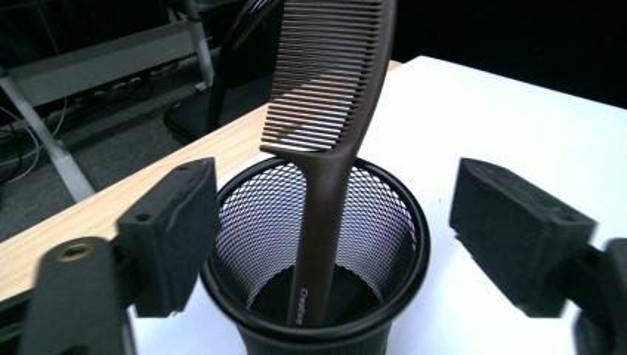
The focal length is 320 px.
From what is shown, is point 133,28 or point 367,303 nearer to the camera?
point 367,303

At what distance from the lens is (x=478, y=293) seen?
0.662 feet

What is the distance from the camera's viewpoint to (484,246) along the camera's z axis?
8.6 centimetres

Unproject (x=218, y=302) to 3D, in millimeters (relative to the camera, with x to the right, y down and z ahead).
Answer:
(-30, 40, 103)

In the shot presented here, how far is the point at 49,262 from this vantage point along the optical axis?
59 mm

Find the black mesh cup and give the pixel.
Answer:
(376, 243)

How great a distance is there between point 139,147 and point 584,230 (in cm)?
153.1

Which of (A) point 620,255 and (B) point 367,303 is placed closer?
(A) point 620,255

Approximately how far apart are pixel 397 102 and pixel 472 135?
0.09 m

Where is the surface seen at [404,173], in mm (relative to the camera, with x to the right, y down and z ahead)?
(82, -3, 286)

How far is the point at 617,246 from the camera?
0.06 m

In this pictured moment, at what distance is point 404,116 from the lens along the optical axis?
0.35 meters

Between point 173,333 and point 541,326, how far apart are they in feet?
0.71

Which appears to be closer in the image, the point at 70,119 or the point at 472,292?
the point at 472,292

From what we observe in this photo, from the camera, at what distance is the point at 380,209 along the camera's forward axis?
0.15 m

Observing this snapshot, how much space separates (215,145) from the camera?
0.36 meters

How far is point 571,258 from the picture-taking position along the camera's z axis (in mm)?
68

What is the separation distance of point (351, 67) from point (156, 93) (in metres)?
1.87
